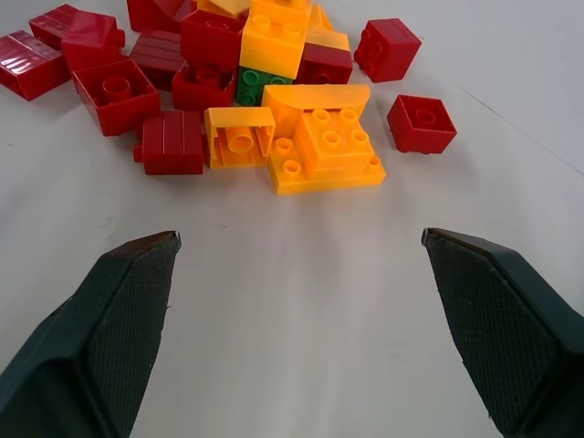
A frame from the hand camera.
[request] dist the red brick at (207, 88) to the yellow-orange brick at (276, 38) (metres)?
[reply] 0.043 m
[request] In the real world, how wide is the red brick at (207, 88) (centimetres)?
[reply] 2.2 cm
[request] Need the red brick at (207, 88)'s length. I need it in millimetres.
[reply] 32 mm
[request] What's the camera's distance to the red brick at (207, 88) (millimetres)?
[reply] 186 mm
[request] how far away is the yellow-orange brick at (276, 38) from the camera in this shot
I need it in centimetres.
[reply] 18.0 cm
